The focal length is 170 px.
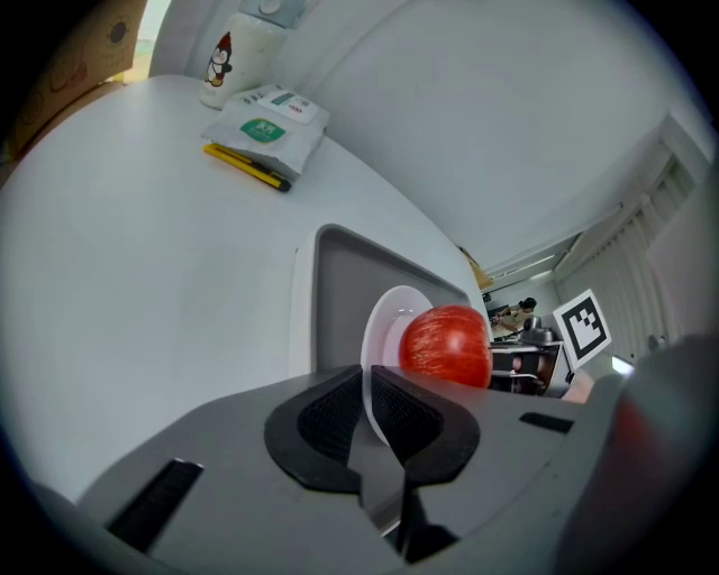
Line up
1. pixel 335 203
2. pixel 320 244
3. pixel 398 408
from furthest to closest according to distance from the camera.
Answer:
pixel 335 203 > pixel 320 244 > pixel 398 408

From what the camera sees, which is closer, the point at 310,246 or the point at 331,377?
the point at 331,377

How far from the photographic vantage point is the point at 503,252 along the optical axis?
1.157m

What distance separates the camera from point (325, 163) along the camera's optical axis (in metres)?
0.226

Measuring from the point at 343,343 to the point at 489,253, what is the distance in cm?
146.5

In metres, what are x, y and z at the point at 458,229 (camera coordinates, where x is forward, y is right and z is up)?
(0.807, 0.510, 0.298)

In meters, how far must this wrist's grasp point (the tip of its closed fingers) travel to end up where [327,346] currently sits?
0.035

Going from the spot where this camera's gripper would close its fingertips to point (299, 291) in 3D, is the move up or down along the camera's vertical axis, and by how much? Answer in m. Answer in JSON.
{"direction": "up", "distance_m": 0.049}

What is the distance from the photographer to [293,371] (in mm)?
96

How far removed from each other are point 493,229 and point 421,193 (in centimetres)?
62.2

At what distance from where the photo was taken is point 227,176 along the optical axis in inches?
4.56

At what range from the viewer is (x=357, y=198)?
0.813 ft

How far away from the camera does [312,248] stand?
0.115 metres

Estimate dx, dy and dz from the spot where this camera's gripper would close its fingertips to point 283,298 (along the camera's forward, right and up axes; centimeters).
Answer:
(1.0, -6.7, 4.4)

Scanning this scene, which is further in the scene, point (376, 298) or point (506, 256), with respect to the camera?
point (506, 256)

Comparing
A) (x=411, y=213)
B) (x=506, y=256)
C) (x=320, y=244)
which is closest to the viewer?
(x=320, y=244)

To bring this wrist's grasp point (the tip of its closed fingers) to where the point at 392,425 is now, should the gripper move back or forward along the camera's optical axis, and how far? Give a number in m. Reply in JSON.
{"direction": "back", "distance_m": 0.025}

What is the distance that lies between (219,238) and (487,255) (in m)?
1.561

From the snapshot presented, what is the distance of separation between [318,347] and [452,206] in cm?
76.5

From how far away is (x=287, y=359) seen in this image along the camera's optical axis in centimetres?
10.4

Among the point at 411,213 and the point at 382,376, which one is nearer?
the point at 382,376

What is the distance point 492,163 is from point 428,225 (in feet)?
1.190

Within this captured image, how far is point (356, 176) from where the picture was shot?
0.276 m

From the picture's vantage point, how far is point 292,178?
0.495 ft

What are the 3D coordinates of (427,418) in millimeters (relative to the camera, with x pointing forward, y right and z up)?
(62, 29, -60)

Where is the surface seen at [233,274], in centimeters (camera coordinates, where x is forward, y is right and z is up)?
(10.0, -9.0, 0.8)

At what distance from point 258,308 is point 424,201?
67.6 cm
